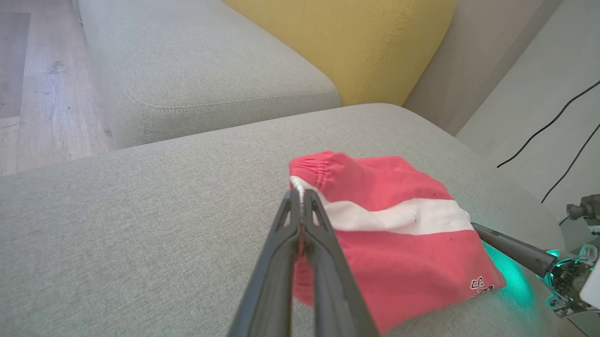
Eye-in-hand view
1. What is the distance between the camera and the yellow cushion seen at x=351, y=41, in metres? No need to be exact. Format: JSON
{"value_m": 0.66}
2. For my depth test, please say which of pixel x=120, y=234 and pixel x=232, y=144 is the farther object. Format: JSON
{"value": "pixel x=232, y=144"}
3. How far are pixel x=512, y=208 and the yellow cushion seen at x=351, y=41 from each other, in metres? No need to be exact. Format: JSON
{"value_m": 0.58}
4. Need depth of pixel x=408, y=18 from the camera. In metres, please. No need to be exact. Format: JSON
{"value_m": 0.57}
5. What's the as-the-crow-flies distance from pixel x=232, y=144 to pixel x=161, y=21, in metres? No need to be exact. Format: JSON
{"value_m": 0.57}
6. Depth order question: does pixel x=161, y=21 come after pixel x=131, y=201 going away from the camera? Format: JSON
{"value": true}
7. From the camera, how far is pixel x=305, y=76, in metres? No need to be exact. Format: JSON
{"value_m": 0.62}
8. Roughly how far is pixel x=120, y=234 from pixel x=305, y=76 in the actual scene, in metres? No need to be exact. Format: JSON
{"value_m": 0.57}
